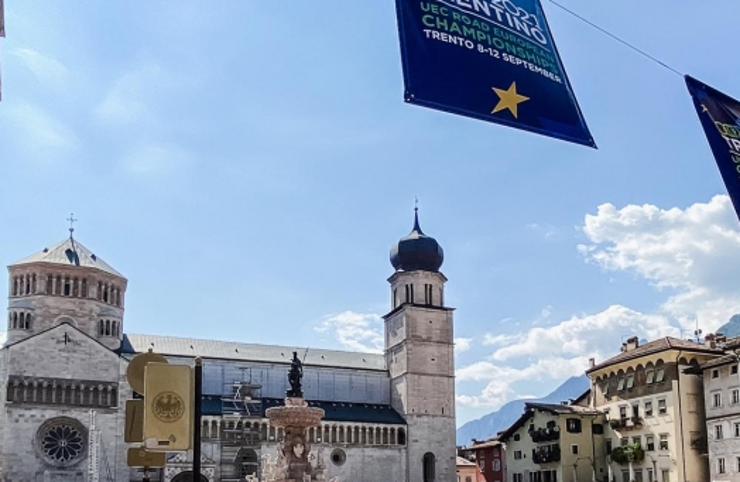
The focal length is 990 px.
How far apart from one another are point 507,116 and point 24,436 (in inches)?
3117

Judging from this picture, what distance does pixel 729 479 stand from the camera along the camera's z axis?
58.6m

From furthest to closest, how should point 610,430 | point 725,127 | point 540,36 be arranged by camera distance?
point 610,430 > point 725,127 > point 540,36

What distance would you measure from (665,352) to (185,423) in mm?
59882

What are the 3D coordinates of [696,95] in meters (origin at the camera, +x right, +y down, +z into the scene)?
(4.44, -1.98, 13.15)

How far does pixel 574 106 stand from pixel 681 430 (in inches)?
2313

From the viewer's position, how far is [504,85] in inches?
363

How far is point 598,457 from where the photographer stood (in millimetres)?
74976

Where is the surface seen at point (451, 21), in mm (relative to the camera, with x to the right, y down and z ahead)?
(745, -1976, 8962)

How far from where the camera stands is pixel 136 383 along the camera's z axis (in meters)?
12.6

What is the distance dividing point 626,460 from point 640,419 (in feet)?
10.5

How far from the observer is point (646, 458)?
68158 mm

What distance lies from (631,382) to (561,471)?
31.9ft

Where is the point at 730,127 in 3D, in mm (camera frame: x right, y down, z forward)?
(5024, -1575, 13425)

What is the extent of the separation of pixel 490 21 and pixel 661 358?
2416 inches

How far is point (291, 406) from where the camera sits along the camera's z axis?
164 ft

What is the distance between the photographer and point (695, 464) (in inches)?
2488

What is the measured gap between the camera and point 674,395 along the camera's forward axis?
214 ft

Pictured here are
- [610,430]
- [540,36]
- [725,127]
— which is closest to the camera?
[540,36]

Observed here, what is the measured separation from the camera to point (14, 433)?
8052 cm

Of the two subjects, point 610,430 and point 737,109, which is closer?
point 737,109

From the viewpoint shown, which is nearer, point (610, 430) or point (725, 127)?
point (725, 127)
